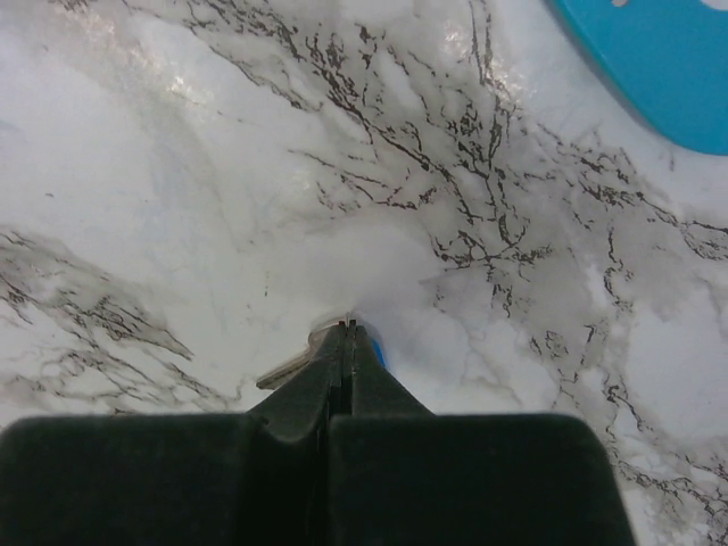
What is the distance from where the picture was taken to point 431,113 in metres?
0.126

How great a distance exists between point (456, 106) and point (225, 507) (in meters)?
0.118

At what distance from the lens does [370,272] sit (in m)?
0.153

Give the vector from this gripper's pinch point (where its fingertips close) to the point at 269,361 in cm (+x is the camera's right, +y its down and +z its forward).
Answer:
(-3.2, 1.4, 2.6)

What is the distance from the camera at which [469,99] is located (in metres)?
0.124

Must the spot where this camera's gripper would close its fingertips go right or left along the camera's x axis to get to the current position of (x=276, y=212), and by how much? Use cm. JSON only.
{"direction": "left", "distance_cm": 2.3}

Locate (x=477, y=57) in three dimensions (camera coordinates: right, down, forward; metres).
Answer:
(0.029, -0.058, 0.119)

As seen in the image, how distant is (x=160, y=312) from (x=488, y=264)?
0.120 meters

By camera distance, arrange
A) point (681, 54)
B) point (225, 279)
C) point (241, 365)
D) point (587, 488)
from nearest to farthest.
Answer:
point (587, 488), point (681, 54), point (225, 279), point (241, 365)

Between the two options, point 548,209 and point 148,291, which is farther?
point 148,291

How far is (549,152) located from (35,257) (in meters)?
0.175

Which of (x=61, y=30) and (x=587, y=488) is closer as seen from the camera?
(x=587, y=488)

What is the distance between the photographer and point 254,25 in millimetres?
117

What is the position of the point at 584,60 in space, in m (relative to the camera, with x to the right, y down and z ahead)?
(0.058, -0.057, 0.118)

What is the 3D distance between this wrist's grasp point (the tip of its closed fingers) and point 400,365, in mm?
34

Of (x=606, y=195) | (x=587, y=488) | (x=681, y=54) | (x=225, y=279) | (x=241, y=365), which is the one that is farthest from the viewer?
(x=241, y=365)

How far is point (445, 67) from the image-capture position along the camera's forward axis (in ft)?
0.394

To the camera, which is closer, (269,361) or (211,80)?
(211,80)

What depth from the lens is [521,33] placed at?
0.115m

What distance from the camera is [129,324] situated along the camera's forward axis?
0.169 metres

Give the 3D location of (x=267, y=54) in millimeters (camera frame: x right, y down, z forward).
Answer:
(-27, -60, 120)

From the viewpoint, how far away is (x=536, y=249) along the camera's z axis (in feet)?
0.479

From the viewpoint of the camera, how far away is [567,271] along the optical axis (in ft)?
0.490

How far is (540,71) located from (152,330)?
0.519ft

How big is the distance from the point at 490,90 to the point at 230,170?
0.080 meters

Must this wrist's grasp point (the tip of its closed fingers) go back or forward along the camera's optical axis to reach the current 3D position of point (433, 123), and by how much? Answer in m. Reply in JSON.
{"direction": "back", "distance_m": 0.021}

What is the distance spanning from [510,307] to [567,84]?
2.89 inches
